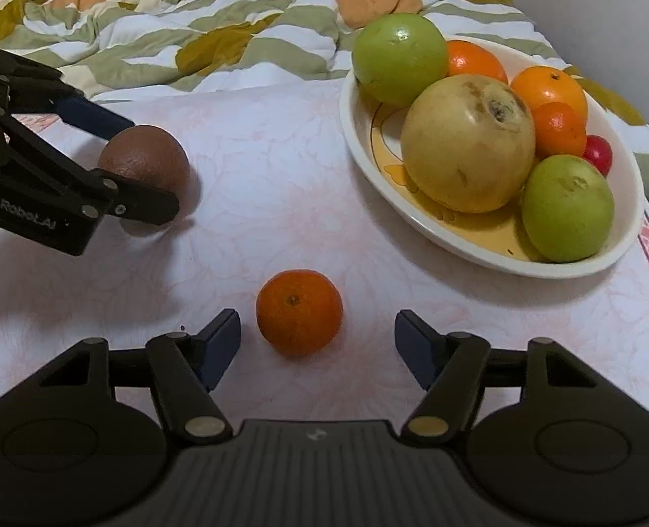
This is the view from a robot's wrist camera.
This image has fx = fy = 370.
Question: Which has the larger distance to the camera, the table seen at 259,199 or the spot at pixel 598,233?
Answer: The table seen at 259,199

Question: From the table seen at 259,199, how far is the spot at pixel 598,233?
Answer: 178 millimeters

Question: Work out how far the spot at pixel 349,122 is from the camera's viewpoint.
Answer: 187 millimeters

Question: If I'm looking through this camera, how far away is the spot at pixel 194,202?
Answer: 203 millimeters

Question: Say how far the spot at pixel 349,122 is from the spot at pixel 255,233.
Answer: 75 millimeters

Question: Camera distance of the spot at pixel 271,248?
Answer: 190 millimeters

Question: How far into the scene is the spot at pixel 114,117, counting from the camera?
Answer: 194 millimeters

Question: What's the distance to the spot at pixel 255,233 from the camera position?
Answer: 195 millimeters

